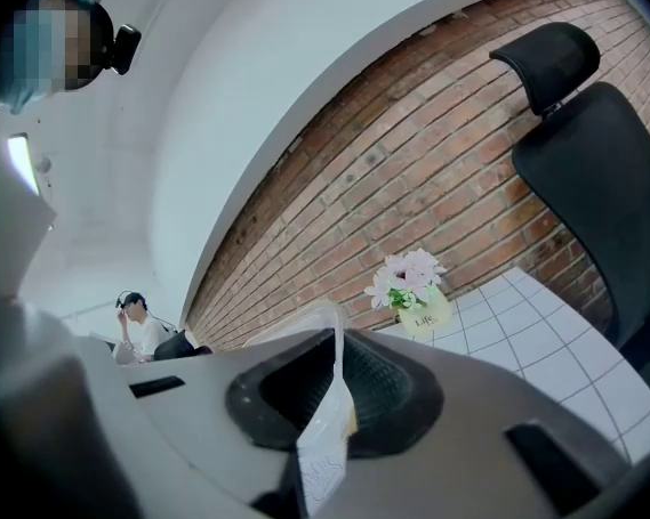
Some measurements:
<question>distance from camera to the spot at (311, 211)?</question>
<answer>587mm</answer>
<question>Tell me how far into the scene the spot at (420, 139) sits, measured from the camera.</question>
<answer>356mm</answer>
<question>Please compare the spot at (351, 311) and the spot at (193, 335) and say which is nearer to the camera.</question>
<answer>the spot at (351, 311)</answer>
<question>Where along the depth axis is the spot at (243, 302), counting from the camera?</question>
<answer>990mm</answer>
<question>How far apart are the spot at (450, 270) and the spot at (303, 128) in real space, point to point?</question>
<answer>661mm</answer>
